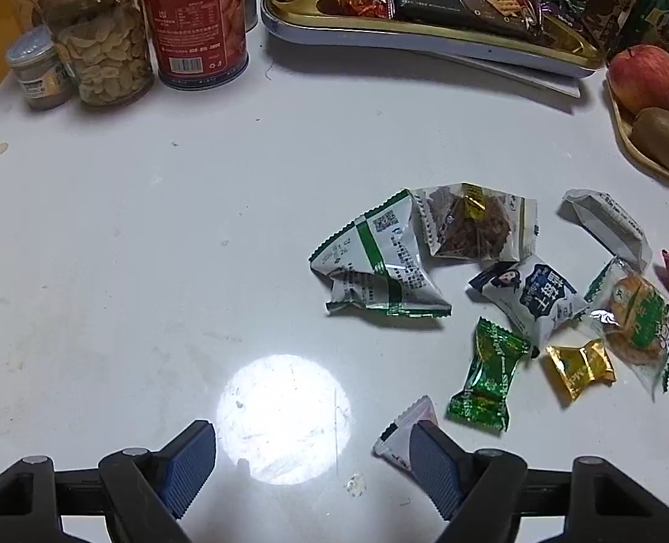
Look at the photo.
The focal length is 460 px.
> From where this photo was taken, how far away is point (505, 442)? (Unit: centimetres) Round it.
approximately 20 centimetres
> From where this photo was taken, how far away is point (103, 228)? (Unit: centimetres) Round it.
approximately 24 centimetres
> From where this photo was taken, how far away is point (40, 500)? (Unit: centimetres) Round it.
approximately 7 centimetres
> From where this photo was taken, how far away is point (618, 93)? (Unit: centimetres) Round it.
approximately 33 centimetres
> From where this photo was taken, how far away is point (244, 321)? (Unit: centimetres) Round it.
approximately 22 centimetres
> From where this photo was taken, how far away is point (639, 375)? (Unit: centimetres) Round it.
approximately 23 centimetres
